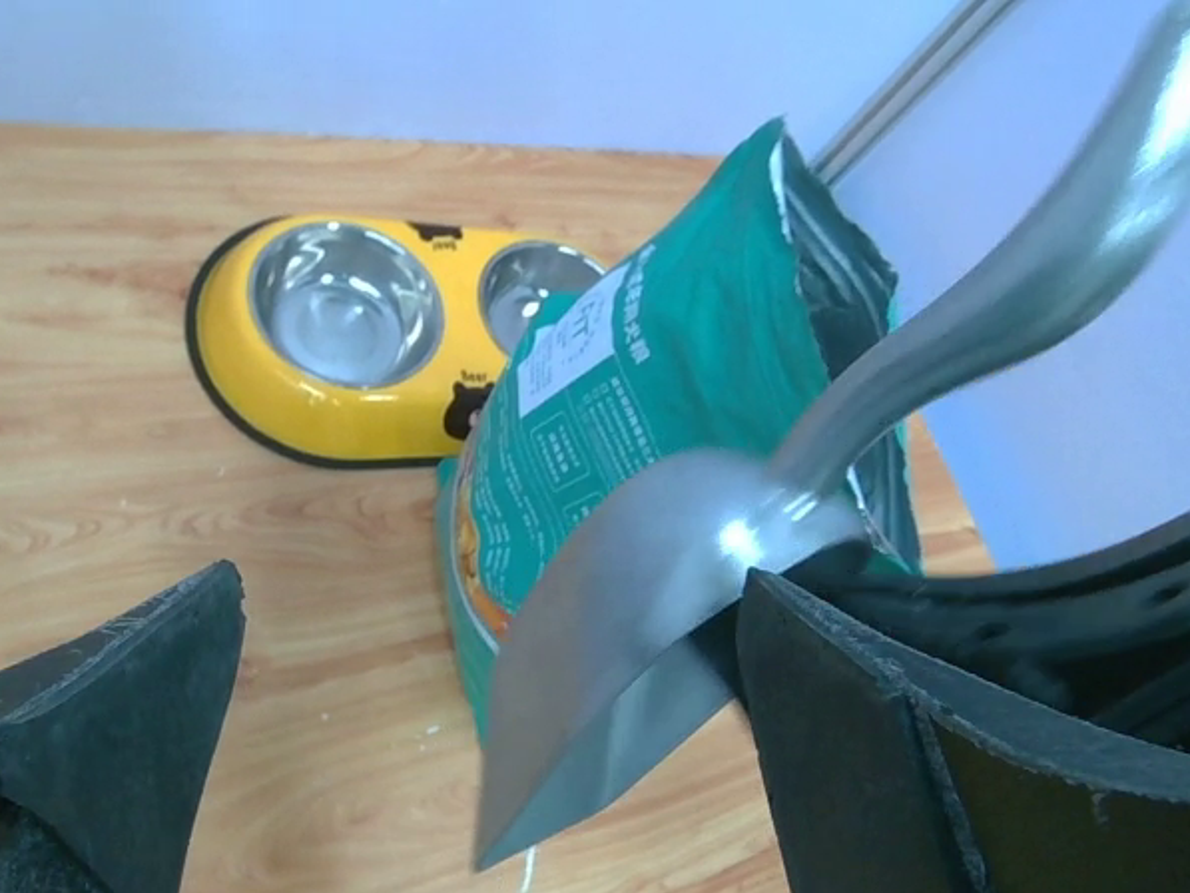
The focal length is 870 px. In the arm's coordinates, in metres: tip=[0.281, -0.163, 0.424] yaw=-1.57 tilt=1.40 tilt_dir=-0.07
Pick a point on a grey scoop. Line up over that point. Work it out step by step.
Grey scoop: pixel (632, 620)
Spot straight below the gripper: (240, 838)
Offset right in the picture: about 0.038 m
Offset up in the picture: about 0.004 m
Picture right, in the arm's axes = (cos(yaw), sin(yaw)) = (cos(-1.57), sin(-1.57)) = (0.001, -1.000)
Picture up, in the arm's axes = (-sin(yaw), cos(yaw)) = (1.000, 0.001)
Move = offset right * picture right + offset up * picture up = 0.038 * (0.001, -1.000) + 0.004 * (1.000, 0.001) = (0.004, -0.038) m
Target = tip + move = (0.281, -0.163) + (0.004, -0.038) = (0.285, -0.201) m
Distance to move = sqrt(0.004^2 + (-0.038)^2) = 0.038 m
Lined up before moving (within 0.02 m)? 0.038 >= 0.02, so no
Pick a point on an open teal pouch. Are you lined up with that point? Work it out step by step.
Open teal pouch: pixel (672, 399)
Spot straight below the gripper: (240, 838)
Offset right in the picture: about 0.112 m
Offset up in the picture: about 0.131 m
Picture right, in the arm's axes = (cos(yaw), sin(yaw)) = (cos(-1.57), sin(-1.57)) = (0.001, -1.000)
Picture up, in the arm's axes = (-sin(yaw), cos(yaw)) = (1.000, 0.001)
Move = offset right * picture right + offset up * picture up = 0.112 * (0.001, -1.000) + 0.131 * (1.000, 0.001) = (0.131, -0.112) m
Target = tip + move = (0.281, -0.163) + (0.131, -0.112) = (0.412, -0.275) m
Distance to move = sqrt(0.131^2 + (-0.112)^2) = 0.172 m
Lined up (within 0.02 m)? 0.172 >= 0.02, so no
